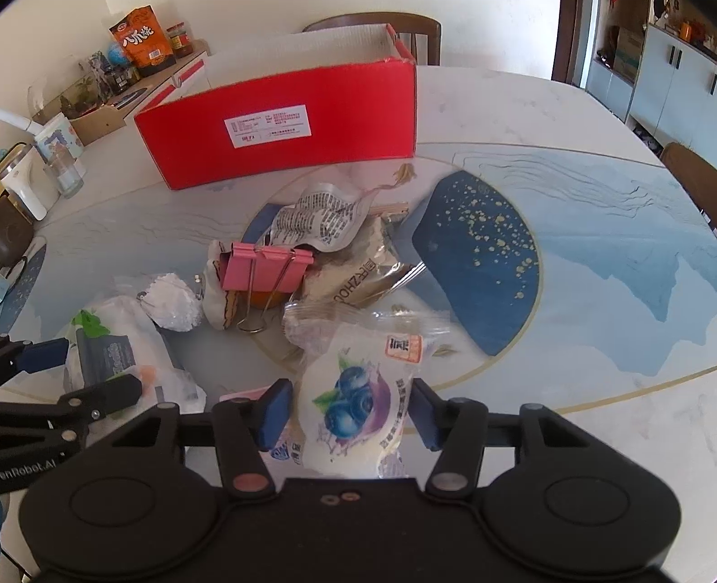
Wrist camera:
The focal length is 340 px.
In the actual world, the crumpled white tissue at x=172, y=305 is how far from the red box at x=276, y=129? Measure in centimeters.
19.1 cm
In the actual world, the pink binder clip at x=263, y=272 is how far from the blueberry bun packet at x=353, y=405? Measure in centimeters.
10.2 cm
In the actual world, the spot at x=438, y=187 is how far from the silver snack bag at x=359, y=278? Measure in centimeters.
14.9 cm
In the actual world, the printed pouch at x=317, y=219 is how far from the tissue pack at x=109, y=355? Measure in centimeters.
15.9 cm
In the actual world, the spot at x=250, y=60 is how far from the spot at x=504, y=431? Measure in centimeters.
52.2 cm
